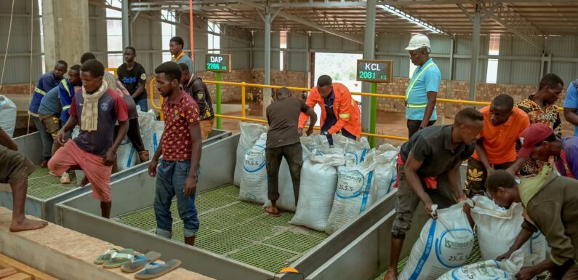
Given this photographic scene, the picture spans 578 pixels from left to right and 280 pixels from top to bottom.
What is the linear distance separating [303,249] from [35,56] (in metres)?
19.4

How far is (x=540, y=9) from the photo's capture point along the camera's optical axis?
18.6m

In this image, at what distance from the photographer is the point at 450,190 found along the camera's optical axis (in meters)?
4.46

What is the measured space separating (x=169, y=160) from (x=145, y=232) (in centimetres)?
60

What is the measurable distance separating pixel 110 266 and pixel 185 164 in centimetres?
107

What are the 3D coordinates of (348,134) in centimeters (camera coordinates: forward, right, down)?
(702, 72, -7)

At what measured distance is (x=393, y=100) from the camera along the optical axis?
26.9 m

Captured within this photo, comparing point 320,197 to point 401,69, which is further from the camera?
point 401,69

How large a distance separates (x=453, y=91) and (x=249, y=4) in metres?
9.94

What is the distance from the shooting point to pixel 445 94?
25.8m

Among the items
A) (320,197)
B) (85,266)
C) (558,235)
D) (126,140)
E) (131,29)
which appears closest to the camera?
(558,235)

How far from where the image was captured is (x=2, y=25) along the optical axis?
2047cm

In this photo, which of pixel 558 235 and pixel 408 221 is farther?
pixel 408 221

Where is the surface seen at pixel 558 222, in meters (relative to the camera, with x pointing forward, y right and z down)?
(3.15, 1.45, 0.45)

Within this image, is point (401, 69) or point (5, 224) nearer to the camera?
point (5, 224)

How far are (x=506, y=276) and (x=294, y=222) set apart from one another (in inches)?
100

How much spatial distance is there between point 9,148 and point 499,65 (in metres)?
22.6

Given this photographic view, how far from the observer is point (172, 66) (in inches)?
180

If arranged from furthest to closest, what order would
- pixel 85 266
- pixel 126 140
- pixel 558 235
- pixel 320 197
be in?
1. pixel 126 140
2. pixel 320 197
3. pixel 85 266
4. pixel 558 235

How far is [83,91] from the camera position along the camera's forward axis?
17.2ft

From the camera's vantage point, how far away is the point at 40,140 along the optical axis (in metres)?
8.30

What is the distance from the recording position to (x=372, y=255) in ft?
15.0

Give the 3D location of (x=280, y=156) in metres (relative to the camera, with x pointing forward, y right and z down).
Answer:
(6.05, -0.09, 0.17)
